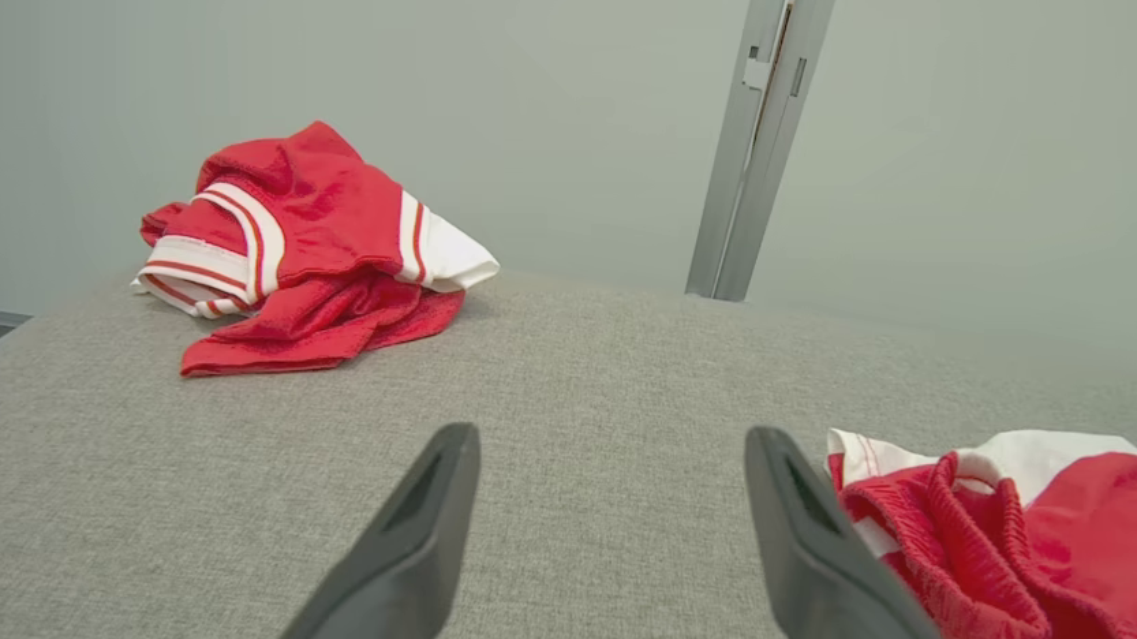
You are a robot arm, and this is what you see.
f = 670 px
Edge to edge, how wide is the garment at (302, 246)? -> 0.153 metres
What's the range from the camera to the garment at (302, 246)? -> 0.341 metres
